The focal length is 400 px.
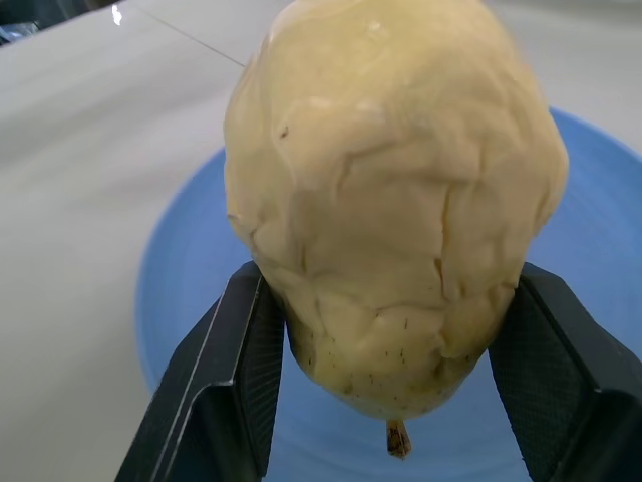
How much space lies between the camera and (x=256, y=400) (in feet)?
0.21

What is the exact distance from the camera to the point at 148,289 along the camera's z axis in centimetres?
17.4

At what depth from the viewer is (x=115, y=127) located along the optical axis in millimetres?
307

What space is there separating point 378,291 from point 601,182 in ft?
0.57

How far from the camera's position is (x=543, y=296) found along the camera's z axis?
0.07m

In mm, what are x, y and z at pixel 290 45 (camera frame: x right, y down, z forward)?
(-4, -31, 63)

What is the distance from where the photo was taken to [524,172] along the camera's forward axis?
6.0 cm

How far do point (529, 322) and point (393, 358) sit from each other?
1.01 inches

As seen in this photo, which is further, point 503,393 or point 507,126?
point 503,393

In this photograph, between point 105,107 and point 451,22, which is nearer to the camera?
point 451,22

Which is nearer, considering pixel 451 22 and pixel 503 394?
pixel 451 22

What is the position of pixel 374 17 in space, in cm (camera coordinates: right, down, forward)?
(0.9, -3.4, 6.0)

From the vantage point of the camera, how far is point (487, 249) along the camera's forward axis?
2.40 inches

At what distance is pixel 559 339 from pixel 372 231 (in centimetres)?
3.6

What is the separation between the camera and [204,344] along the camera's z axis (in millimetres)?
64

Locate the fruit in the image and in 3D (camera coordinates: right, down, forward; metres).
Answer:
(393, 211), at (0.011, -0.004, 0.056)

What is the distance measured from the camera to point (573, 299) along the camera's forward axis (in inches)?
2.74
